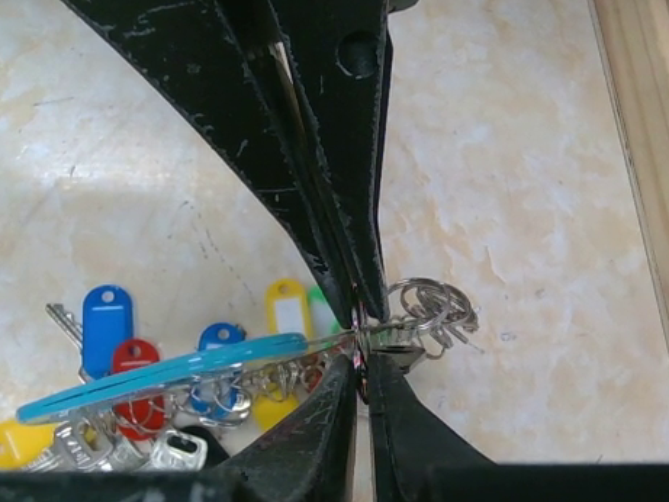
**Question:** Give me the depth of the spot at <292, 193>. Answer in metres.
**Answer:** about 0.119 m

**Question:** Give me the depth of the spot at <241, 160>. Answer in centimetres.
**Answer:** about 11.2 cm

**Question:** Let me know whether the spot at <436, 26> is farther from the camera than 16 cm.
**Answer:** yes

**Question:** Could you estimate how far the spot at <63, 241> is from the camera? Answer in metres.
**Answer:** about 0.297 m

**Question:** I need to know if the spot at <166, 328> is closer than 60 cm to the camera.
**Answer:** yes

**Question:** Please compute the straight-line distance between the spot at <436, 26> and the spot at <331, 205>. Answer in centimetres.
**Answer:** about 31.7 cm

